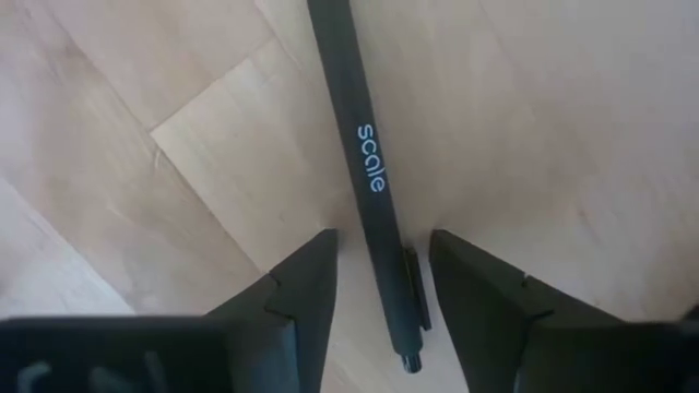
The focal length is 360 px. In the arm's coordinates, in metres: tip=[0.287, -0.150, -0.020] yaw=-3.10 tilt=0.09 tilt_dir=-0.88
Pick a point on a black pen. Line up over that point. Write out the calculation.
Black pen: pixel (369, 174)
Spot straight below the gripper: (382, 255)
Gap right in the picture: about -0.004 m
Gap up in the picture: about 0.029 m
Picture right, in the arm's axes = (cos(yaw), sin(yaw)) = (cos(-3.10), sin(-3.10)) = (-0.999, -0.042)
Picture up, in the arm's axes = (-sin(yaw), cos(yaw)) = (0.042, -0.999)
Move = gap right * picture right + gap up * picture up = -0.004 * (-0.999, -0.042) + 0.029 * (0.042, -0.999) = (0.005, -0.029) m
New position = tip + move = (0.287, -0.150) + (0.005, -0.029) = (0.292, -0.179) m
Length of the move = sqrt(0.005^2 + (-0.029)^2) = 0.029 m
Already lined up (within 0.02 m)? 0.029 >= 0.02, so no
